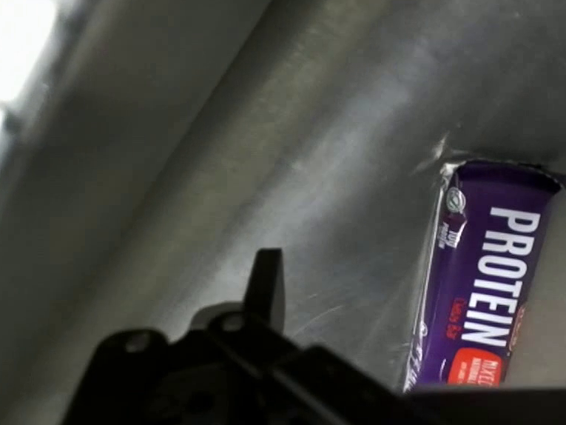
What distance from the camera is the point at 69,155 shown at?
111mm

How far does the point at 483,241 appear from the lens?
0.629ft

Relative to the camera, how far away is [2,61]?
0.275 ft

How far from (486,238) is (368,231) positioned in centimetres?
4.7

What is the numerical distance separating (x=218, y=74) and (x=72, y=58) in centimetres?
8.7

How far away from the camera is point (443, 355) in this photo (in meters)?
0.21

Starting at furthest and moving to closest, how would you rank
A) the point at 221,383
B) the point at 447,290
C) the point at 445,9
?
the point at 447,290 → the point at 445,9 → the point at 221,383

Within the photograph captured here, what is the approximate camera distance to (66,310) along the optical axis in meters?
0.21

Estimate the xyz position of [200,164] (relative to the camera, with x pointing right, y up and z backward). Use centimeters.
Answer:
(-3.2, 1.9, -21.1)

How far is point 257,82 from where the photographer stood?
0.20 metres

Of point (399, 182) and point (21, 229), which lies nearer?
point (21, 229)

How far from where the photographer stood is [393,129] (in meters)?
0.20

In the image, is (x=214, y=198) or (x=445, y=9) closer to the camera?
(x=445, y=9)

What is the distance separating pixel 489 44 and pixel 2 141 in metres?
0.15

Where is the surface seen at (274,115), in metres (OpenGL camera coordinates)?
(-0.003, 0.037, -0.203)

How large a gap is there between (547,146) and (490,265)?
4.9 cm

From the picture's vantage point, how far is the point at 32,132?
93 millimetres

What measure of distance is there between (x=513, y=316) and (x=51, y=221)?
16.2cm

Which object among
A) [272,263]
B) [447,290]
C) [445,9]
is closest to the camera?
[272,263]

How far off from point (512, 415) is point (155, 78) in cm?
9.8

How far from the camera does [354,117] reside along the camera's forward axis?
0.654ft

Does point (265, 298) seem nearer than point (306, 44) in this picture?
Yes

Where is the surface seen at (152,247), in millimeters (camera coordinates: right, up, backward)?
(-53, -14, -225)
